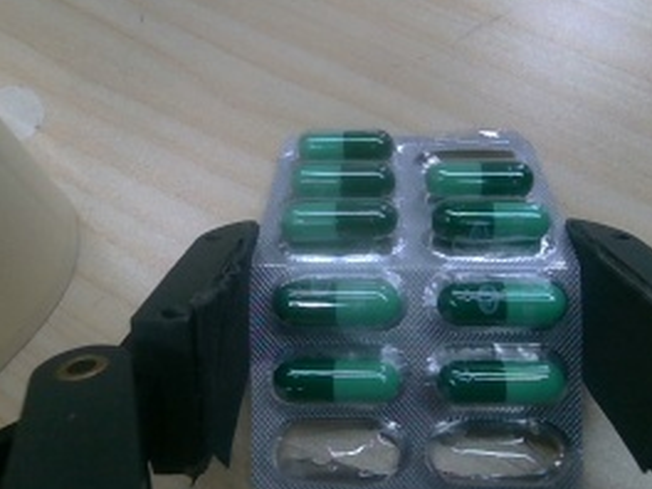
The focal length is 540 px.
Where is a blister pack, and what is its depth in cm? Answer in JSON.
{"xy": [416, 329], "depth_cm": 8.0}
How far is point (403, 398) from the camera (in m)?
0.079
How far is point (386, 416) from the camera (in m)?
0.078
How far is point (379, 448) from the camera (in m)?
0.078
